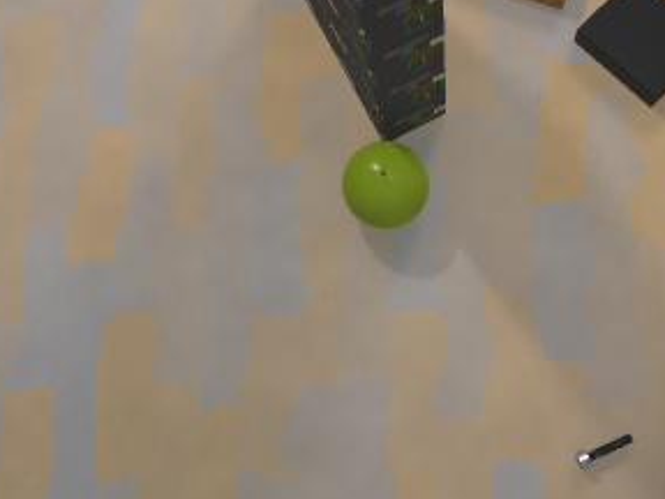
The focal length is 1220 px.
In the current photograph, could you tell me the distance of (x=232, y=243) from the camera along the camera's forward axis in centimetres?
101.0

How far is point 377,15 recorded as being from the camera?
2.462 feet

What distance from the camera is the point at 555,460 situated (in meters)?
0.951

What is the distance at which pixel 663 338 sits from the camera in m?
0.961

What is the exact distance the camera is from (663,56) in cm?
97.8

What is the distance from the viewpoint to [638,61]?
0.980 meters
